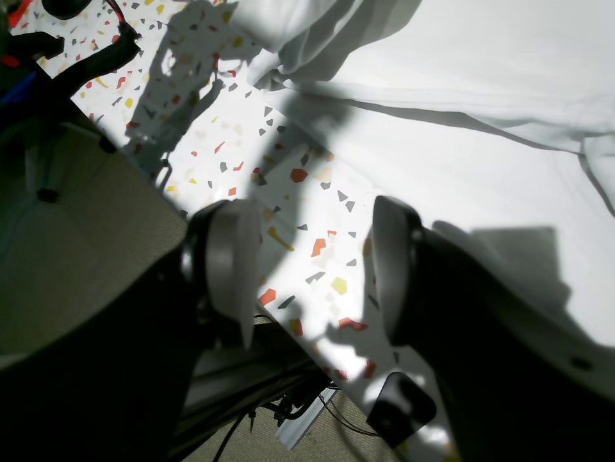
How far does the camera sit from the spot at column 461, row 47? Answer in meters. -> 0.270
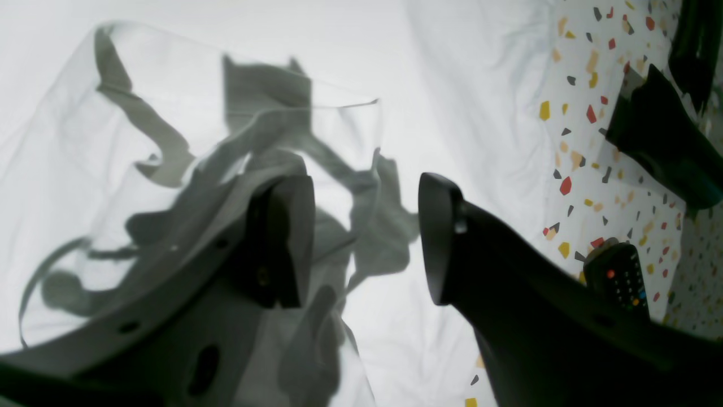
How far does the camera sit from the spot at column 315, row 131? Answer in meters. -> 0.171
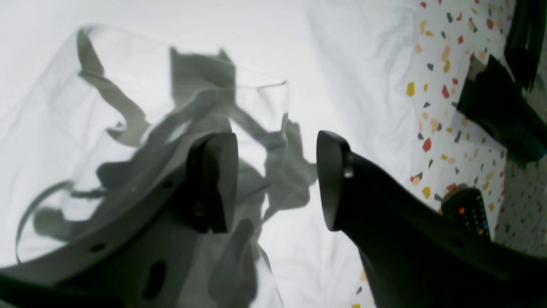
How far does the camera sit from the spot at column 518, row 42? Answer in meters. -> 0.274
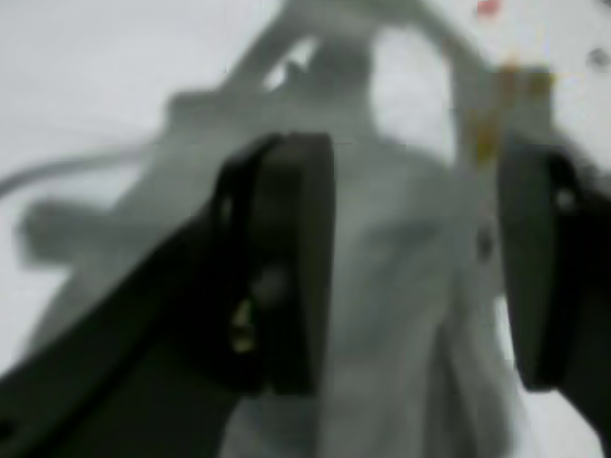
How far does the camera sit from the spot at column 329, row 50? Answer in meters. -> 0.173
